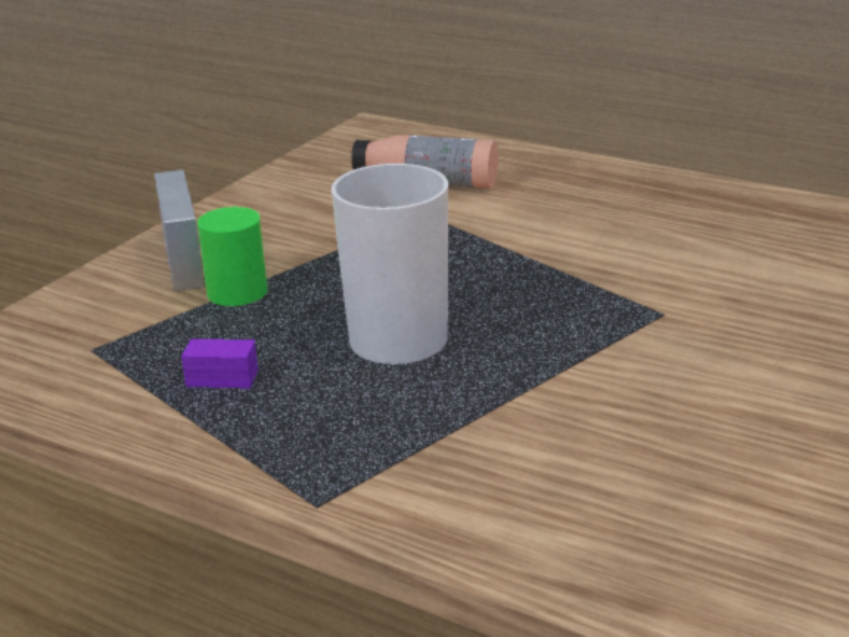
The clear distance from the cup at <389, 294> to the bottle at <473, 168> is 231 mm.
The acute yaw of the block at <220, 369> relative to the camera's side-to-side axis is 7 degrees.
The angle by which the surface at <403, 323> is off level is 88 degrees.
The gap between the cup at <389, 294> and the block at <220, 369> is 67 mm.
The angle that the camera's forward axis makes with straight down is 61 degrees.
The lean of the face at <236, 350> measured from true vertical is 89 degrees.
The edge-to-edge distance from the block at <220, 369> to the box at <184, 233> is 127 mm.
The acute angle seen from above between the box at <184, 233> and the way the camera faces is 13 degrees.
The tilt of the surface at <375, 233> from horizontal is 88 degrees.
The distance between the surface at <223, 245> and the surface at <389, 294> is 160 mm.
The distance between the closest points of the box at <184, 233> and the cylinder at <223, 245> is 6 mm.
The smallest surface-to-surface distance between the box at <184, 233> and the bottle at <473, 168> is 167 mm.
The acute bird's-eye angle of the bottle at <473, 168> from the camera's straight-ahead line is 74 degrees.
